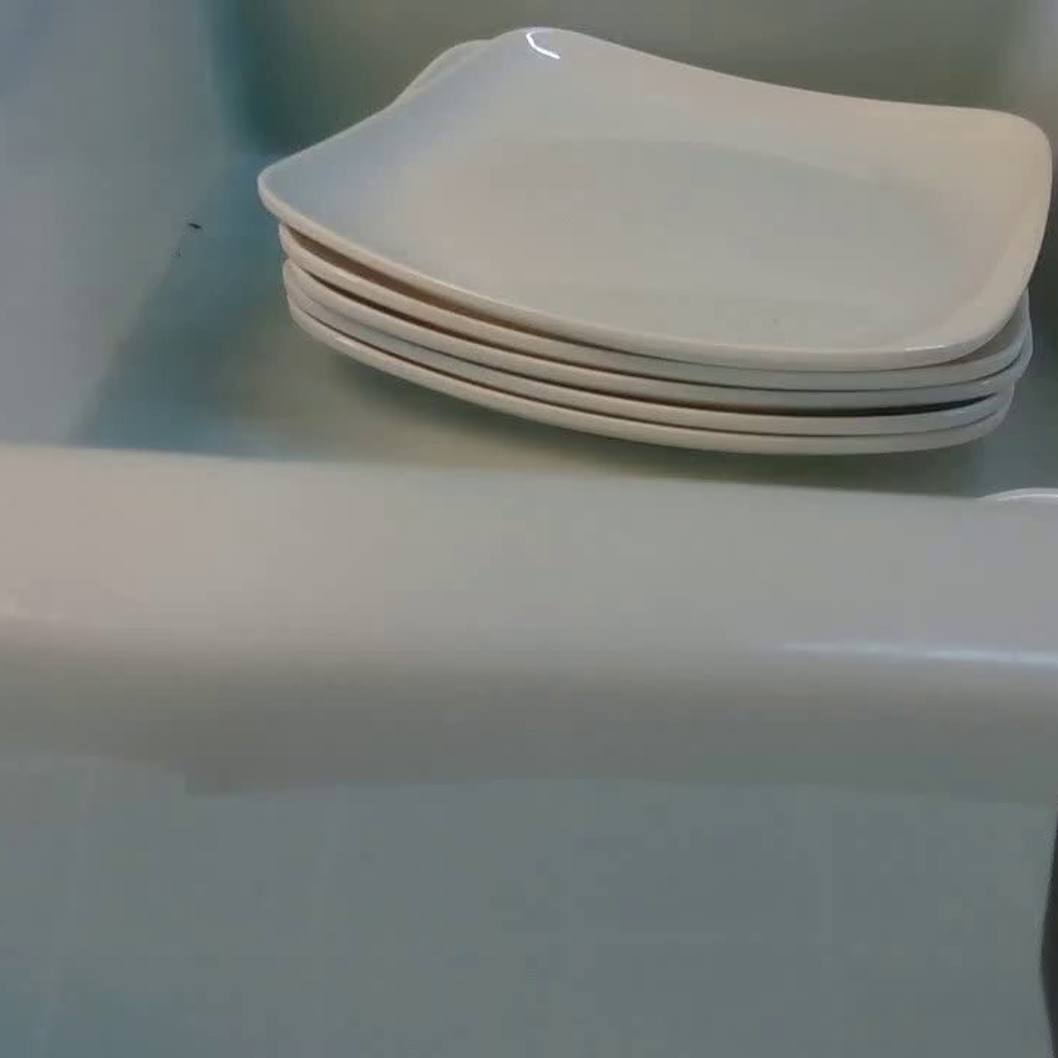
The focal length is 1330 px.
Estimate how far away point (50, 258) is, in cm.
39.5
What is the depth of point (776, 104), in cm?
53.5
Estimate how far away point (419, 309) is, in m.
0.391
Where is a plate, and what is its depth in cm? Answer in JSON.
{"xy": [660, 208], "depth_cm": 45.3}
